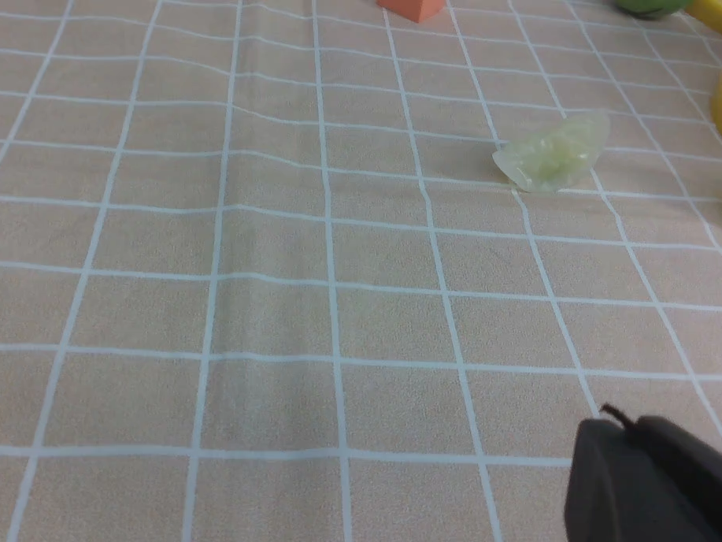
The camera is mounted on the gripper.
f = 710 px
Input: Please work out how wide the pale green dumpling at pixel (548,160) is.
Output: About 3.2 cm
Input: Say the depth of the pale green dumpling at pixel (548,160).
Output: About 37.0 cm
